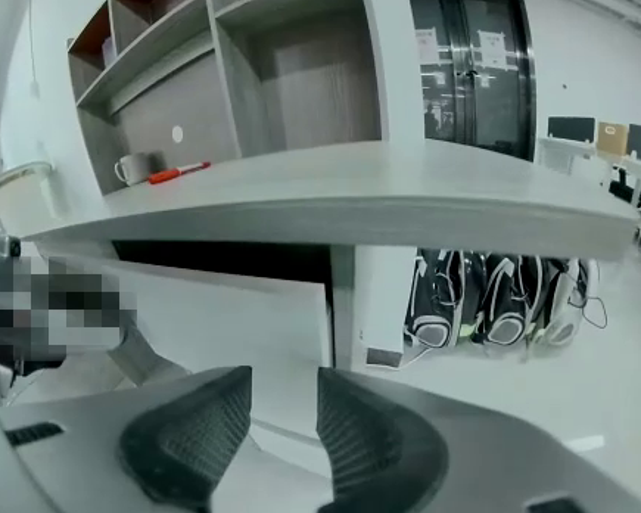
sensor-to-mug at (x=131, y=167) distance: 50 cm
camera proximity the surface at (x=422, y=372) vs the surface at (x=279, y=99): The surface at (x=279, y=99)
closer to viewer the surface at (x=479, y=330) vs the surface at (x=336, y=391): The surface at (x=336, y=391)
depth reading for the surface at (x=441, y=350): 75 cm
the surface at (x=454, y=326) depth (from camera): 68 cm
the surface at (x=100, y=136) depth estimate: 49 cm
